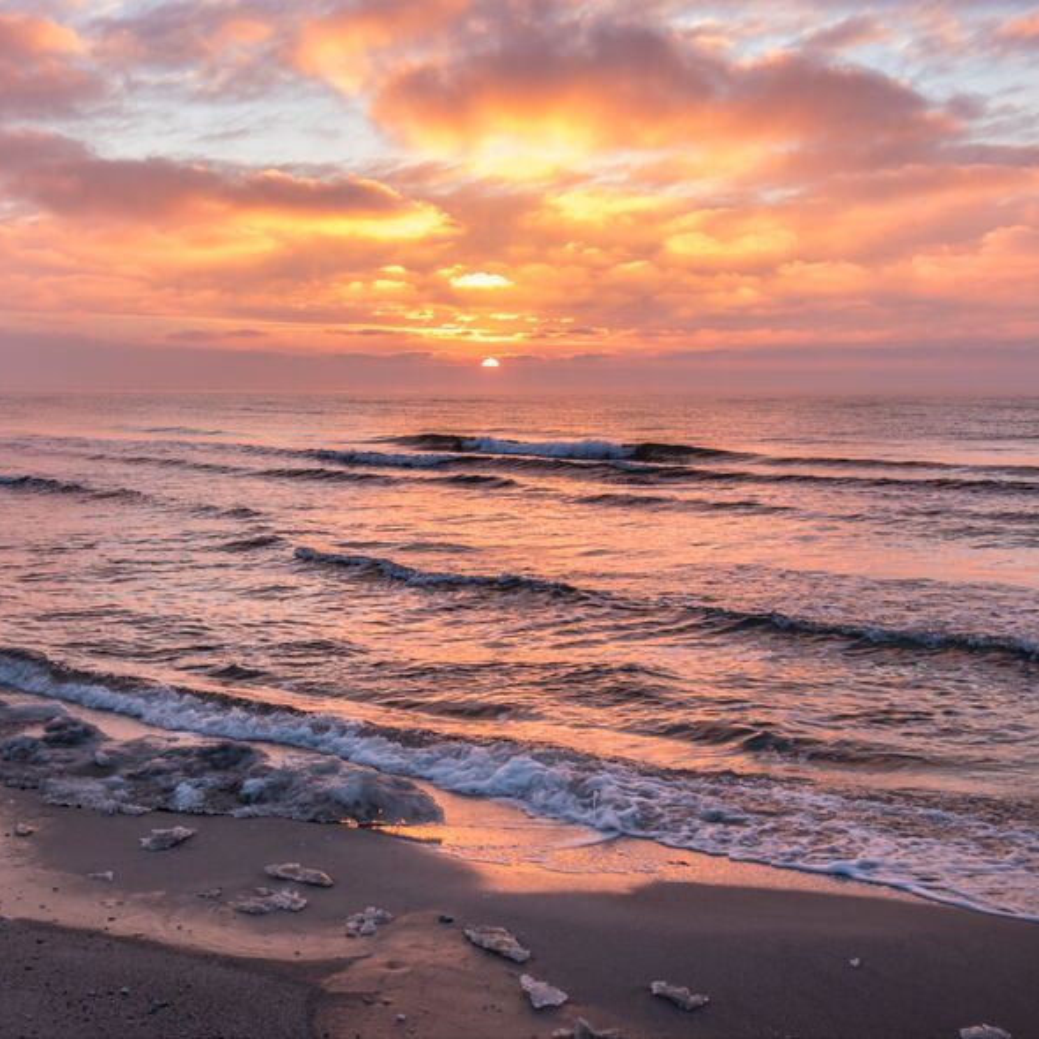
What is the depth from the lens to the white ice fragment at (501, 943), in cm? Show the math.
Edge pixels: (462, 929), (531, 956)
Real span parallel to the image plane ≈ 37.9 cm
Span in the image = √((531 - 462)² + (956 - 929)²) = 74 px
Focal length ≈ 1030 px
Distance = focal length × real span / span in the image = 1030 × 37.9 / 74 = 527.5 cm
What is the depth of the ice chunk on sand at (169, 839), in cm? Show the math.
Edge pixels: (140, 842), (197, 834)
Real span parallel to the image plane ≈ 37.5 cm
Span in the image = √((197 - 140)² + (842 - 834)²) = 58 px
Distance = focal length × real span / span in the image = 1030 × 37.5 / 58 = 665.9 cm
